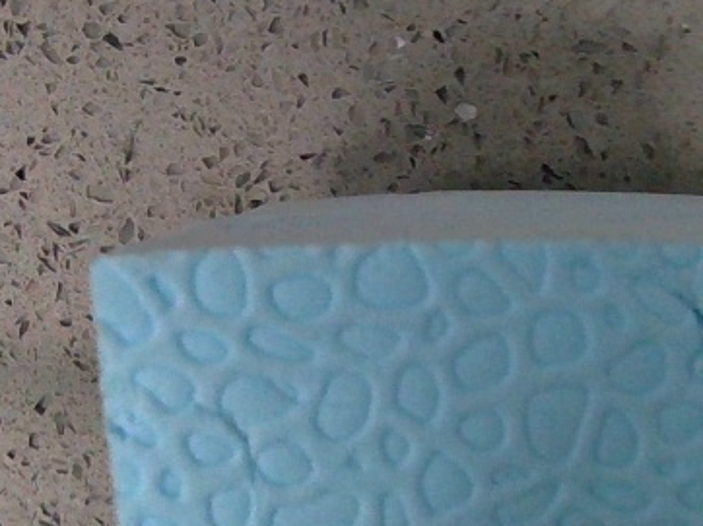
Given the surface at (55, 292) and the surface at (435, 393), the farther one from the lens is the surface at (55, 292).
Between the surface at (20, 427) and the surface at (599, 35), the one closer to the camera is the surface at (599, 35).
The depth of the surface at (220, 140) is 11.0 cm.
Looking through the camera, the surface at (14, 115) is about 11.5 cm away.
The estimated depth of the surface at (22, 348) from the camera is 12.0 cm.
